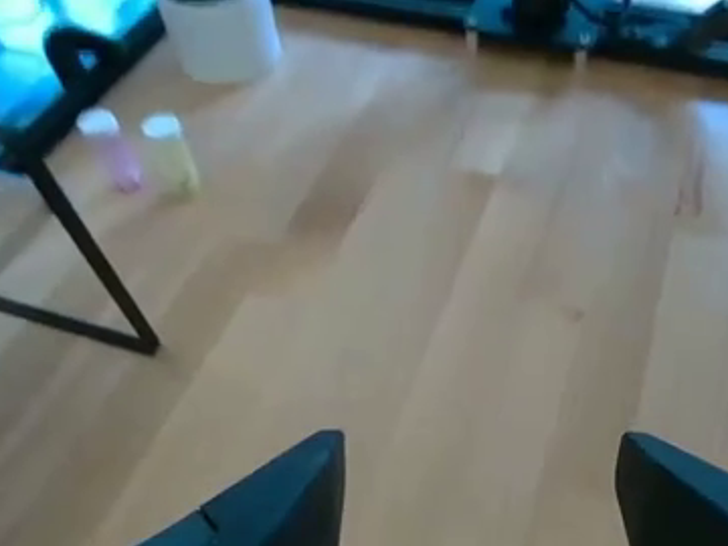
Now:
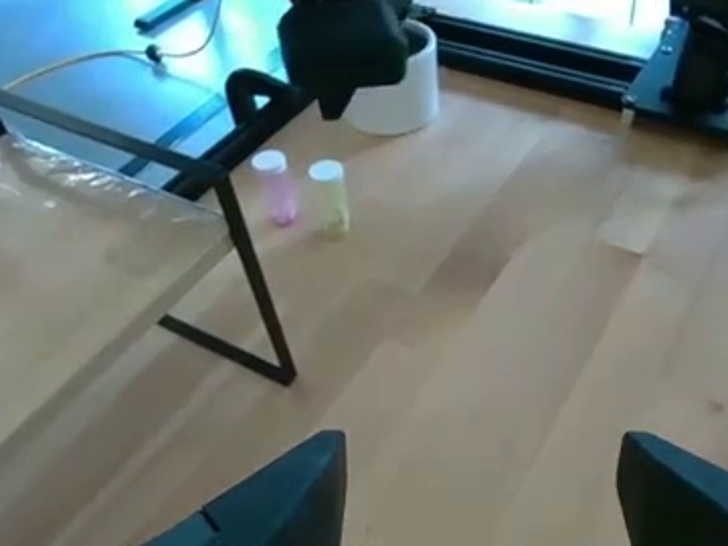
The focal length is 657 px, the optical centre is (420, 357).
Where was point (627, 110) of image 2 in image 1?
[471, 33]
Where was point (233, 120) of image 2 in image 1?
[61, 84]
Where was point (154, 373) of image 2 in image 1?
[7, 362]
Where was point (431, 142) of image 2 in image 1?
[277, 86]
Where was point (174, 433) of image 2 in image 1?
[35, 422]
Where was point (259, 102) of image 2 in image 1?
[87, 62]
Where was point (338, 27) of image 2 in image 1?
out of view
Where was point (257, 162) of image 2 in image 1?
[84, 125]
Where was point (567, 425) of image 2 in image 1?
[437, 353]
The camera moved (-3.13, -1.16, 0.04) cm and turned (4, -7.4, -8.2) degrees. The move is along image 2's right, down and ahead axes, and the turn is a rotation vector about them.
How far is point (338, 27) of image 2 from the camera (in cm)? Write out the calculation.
Same point in image 1: out of view, so can't triangulate
Depth by eye ≈ 32.4 cm
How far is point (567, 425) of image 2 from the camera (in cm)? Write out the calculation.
Same point in image 1: (437, 353)
Lens distortion: small
With the camera's turn undone = (437, 353) rotated by (-4, 7.4, 8.2) degrees = (520, 408)
Disparity in x = 520 - 567 = -47 px
Pixels from centre = 520 - 420 = 100 px
Depth = (focal length × move right - pixels from centre × move ahead) / disparity = (657 × (-3.13) - 100 × 0.04) / (-47) = (-2056.41 - 4) / (-47) = -2060.41 / (-47) = 43.8 cm
